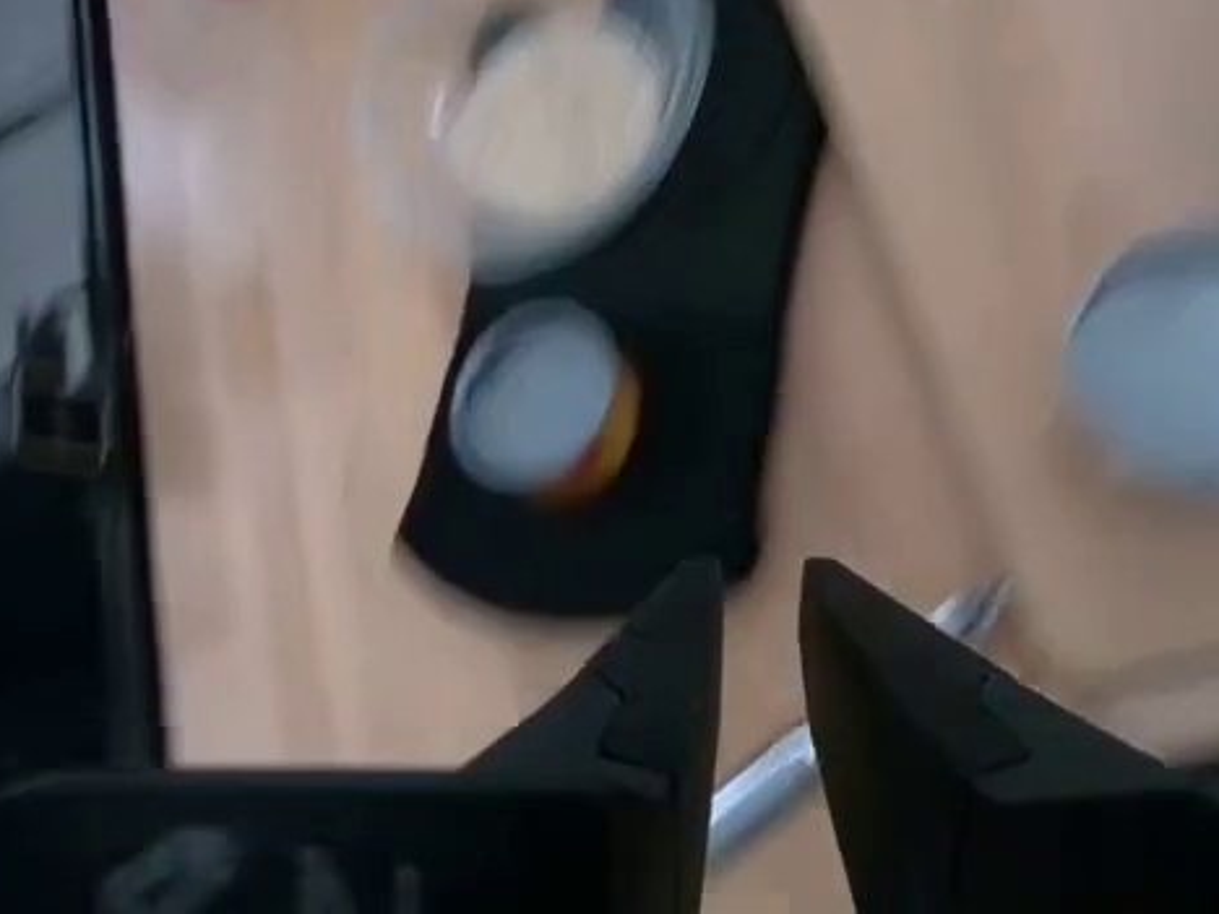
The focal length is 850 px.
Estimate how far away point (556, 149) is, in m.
0.358
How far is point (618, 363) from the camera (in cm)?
32.0
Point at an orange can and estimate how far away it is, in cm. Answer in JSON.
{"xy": [543, 410], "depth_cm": 31.0}
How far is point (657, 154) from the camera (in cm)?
30.9
